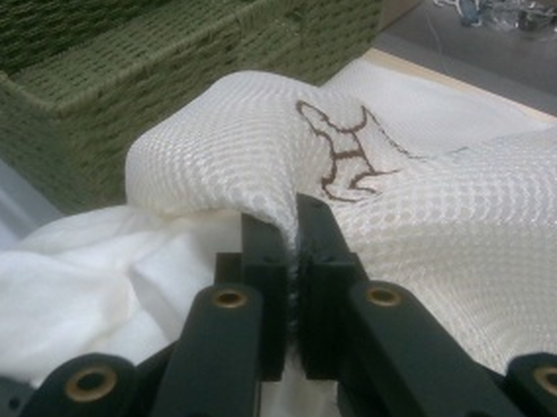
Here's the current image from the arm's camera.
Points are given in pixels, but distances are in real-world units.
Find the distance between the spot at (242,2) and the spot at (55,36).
0.229 m
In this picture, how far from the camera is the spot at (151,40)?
0.463 m
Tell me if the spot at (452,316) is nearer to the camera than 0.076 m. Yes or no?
no
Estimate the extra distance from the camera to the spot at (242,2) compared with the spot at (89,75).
0.114 m
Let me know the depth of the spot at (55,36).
0.422 m
